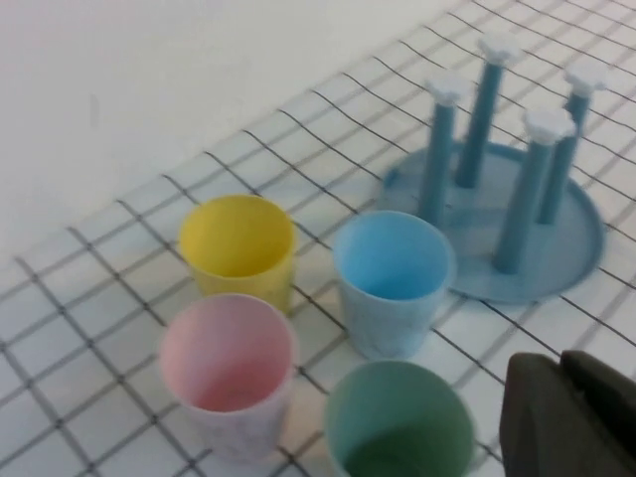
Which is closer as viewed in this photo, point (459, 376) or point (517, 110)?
point (459, 376)

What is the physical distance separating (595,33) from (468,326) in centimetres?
52.3

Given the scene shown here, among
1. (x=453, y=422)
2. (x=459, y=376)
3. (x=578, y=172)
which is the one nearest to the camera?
(x=453, y=422)

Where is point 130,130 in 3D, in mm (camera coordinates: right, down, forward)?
(-157, -98, 514)

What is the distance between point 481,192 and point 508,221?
4.01 inches

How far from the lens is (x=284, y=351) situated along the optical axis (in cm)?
35.5

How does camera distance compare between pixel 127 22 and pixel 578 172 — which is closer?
pixel 127 22

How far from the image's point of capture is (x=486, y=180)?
1.910ft

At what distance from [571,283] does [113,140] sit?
1.298 feet

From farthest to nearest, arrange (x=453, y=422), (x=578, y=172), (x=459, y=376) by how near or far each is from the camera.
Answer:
(x=578, y=172) > (x=459, y=376) > (x=453, y=422)

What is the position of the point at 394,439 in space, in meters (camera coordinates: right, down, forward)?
(0.047, 0.115, 0.357)

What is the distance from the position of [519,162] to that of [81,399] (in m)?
0.451

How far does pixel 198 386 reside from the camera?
0.374 m

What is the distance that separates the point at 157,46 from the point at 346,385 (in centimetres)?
32.2

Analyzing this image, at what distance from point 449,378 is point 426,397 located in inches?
4.37

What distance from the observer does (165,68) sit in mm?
506

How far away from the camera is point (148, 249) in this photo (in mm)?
517

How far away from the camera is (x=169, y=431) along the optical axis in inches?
15.54

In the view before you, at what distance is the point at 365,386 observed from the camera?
0.336 meters

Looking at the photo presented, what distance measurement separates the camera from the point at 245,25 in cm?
54.2

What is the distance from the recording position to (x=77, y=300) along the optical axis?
47.0 cm

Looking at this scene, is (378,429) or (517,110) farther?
(517,110)

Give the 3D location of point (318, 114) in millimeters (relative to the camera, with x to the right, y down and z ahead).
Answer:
(4, -144, 658)
